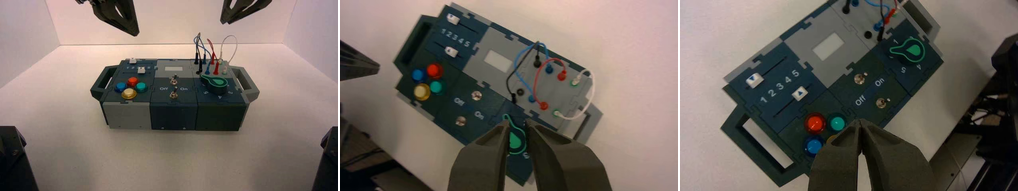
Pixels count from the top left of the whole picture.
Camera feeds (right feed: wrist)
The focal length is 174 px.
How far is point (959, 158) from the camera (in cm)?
51.6
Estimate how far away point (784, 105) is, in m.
0.26
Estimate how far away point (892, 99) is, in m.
0.29
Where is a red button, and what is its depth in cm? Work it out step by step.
Location: (814, 123)
Endpoints: (805, 125), (825, 122)
Span in pixels = sqrt((825 - 805)**2 + (125 - 122)**2) = 20 px
Real span ~ 2.9 cm
Depth = focal length * real span / span in pixels = 174 * 2.9 / 20 = 25.2 cm
